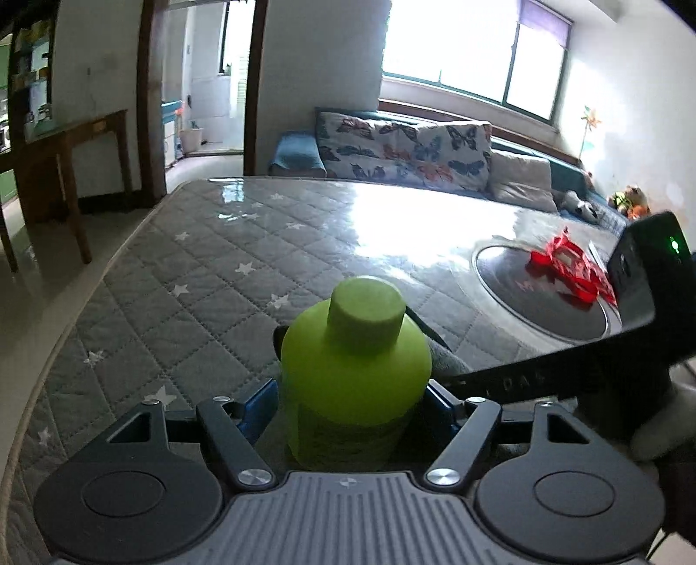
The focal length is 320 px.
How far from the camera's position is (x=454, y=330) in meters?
0.300

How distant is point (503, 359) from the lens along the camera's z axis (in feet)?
0.912

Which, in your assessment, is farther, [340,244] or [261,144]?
[261,144]

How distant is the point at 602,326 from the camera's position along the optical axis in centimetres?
35.6

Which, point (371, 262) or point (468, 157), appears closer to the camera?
point (371, 262)

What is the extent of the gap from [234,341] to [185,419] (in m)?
0.174

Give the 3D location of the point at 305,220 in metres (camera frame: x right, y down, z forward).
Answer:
(-0.066, -0.121, 0.450)

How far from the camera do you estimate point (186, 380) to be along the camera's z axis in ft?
0.695

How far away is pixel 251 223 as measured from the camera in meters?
0.422

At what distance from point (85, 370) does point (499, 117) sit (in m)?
3.951

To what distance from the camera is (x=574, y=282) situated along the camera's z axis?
1.412 ft

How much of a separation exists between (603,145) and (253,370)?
4536 millimetres

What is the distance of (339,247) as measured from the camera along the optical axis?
0.399m

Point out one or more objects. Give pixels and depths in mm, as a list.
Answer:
- dark round disc (513, 300): 363 mm
- lime-green bottle (355, 378): 107 mm

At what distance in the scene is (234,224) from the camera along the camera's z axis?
0.418 metres

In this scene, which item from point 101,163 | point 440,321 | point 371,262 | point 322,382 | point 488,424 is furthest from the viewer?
point 101,163

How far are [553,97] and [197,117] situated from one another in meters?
4.622

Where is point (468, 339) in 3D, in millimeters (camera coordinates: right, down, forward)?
(111, 32, 294)
